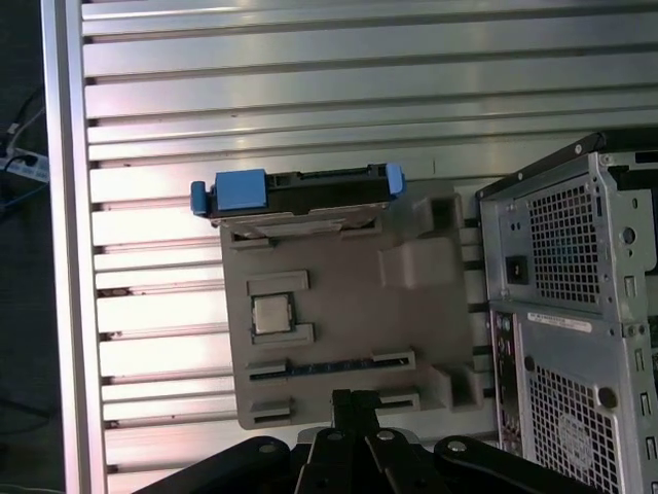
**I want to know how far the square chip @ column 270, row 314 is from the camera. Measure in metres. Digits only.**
0.358

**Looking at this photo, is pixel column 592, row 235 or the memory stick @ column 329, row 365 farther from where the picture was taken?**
memory stick @ column 329, row 365

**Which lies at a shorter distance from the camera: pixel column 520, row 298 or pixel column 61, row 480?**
pixel column 520, row 298

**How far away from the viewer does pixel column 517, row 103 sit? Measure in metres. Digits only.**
0.389

